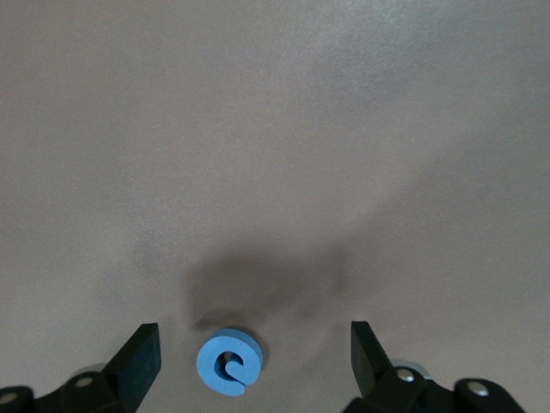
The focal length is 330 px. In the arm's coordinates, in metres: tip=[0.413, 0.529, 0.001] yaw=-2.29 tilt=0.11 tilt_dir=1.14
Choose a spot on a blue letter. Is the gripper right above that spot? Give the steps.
Blue letter: pixel (229, 361)
Where the gripper would land: (257, 322)
Gap right in the picture ~ -0.013 m
Gap up in the picture ~ -0.015 m
Picture right, in the arm's axes = (cos(yaw), sin(yaw)) = (cos(-2.29), sin(-2.29)) = (-0.659, -0.752)
Picture up, in the arm's axes = (-sin(yaw), cos(yaw)) = (0.752, -0.659)
Move = gap right * picture right + gap up * picture up = -0.013 * (-0.659, -0.752) + (-0.015) * (0.752, -0.659) = (-0.003, 0.020) m
Target = tip + move = (0.413, 0.529) + (-0.003, 0.020) = (0.410, 0.549) m
Distance to move = sqrt((-0.003)**2 + 0.020**2) = 0.02022 m
Lined up (within 0.02 m)? 0.02022 >= 0.02, so no
